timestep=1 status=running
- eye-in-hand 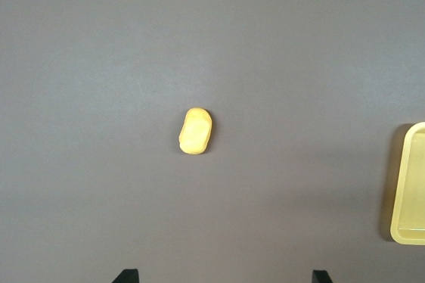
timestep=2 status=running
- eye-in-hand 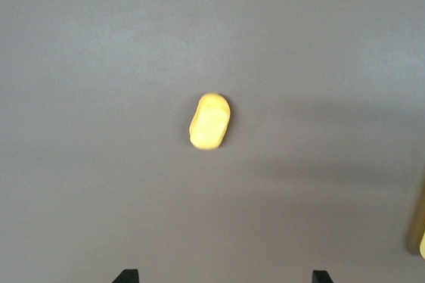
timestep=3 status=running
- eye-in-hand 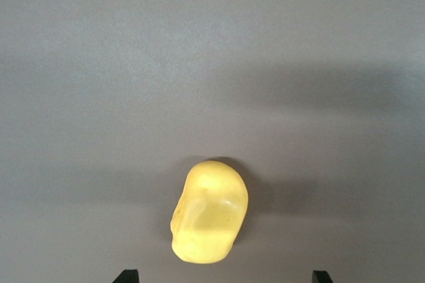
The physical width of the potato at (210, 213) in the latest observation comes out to 53 mm.
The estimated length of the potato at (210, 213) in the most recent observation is 83 mm.
